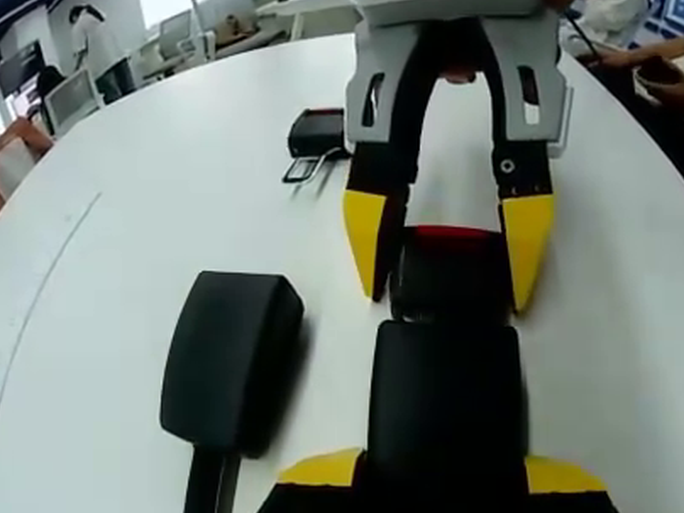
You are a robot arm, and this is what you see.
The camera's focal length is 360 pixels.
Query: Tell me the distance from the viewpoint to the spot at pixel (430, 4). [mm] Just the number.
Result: 121
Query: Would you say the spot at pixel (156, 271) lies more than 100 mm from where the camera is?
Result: yes
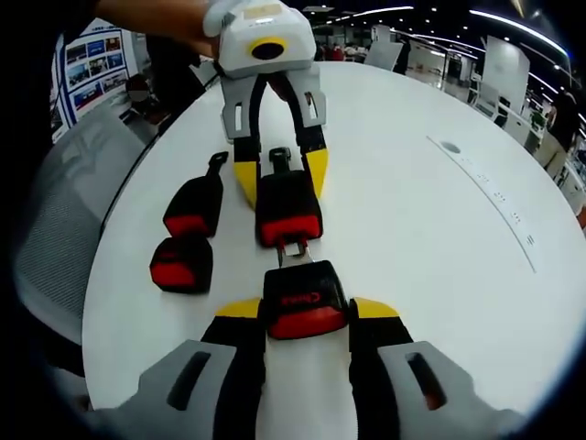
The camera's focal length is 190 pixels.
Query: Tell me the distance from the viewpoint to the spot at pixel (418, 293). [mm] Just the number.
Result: 119
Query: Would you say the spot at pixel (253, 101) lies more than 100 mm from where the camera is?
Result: yes
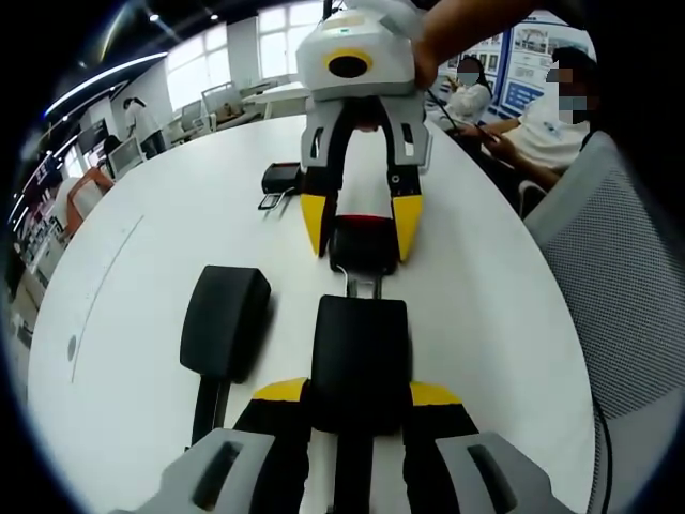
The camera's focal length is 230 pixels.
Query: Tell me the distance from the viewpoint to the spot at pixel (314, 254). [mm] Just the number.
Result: 185
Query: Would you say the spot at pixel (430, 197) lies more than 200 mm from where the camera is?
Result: yes
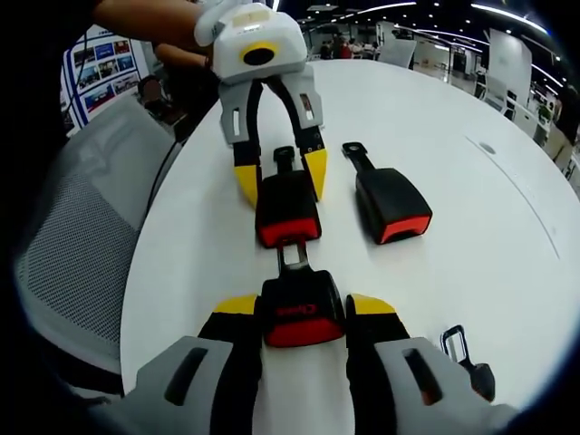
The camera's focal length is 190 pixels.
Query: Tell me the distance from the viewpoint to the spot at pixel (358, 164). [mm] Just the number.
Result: 210
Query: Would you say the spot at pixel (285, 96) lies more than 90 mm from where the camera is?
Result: yes
